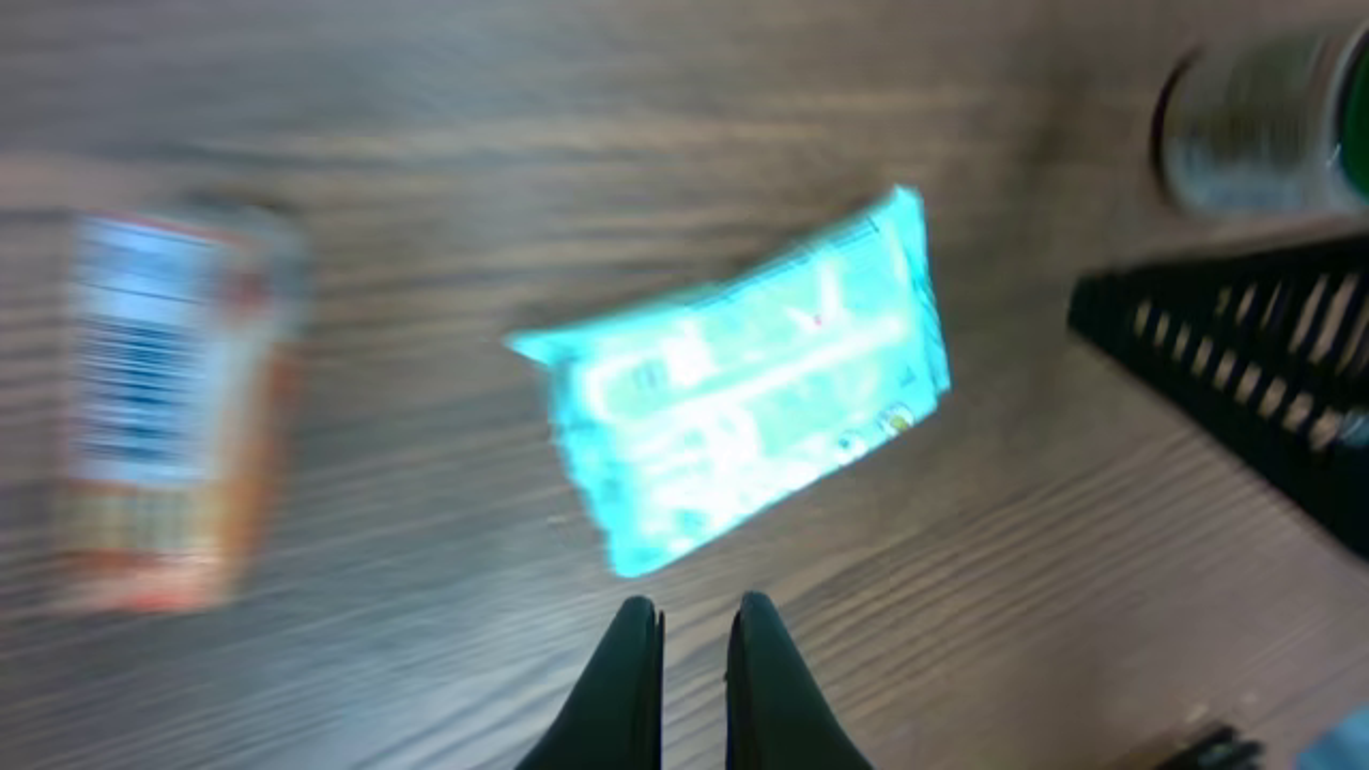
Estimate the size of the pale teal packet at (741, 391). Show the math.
Actual span ≈ 13.0 cm
Edge pixels: (565, 459), (937, 317)
Apparent span = √((937 − 565)² + (459 − 317)²) = 398 px
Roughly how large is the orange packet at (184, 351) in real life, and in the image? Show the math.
Actual span ≈ 10.2 cm
Edge pixels: (169, 609), (193, 201)
Apparent span = √((193 − 169)² + (609 − 201)²) = 409 px
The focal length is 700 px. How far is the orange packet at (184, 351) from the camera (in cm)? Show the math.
Distance from the camera = focal length × actual span / apparent span = 700 × 10.2 / 409 = 17.5 cm
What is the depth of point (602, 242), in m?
0.201
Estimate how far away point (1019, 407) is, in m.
0.286
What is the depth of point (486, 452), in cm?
20.1
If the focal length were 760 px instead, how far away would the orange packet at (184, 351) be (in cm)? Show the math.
Distance from the camera = focal length × actual span / apparent span = 760 × 10.2 / 409 = 19.0 cm
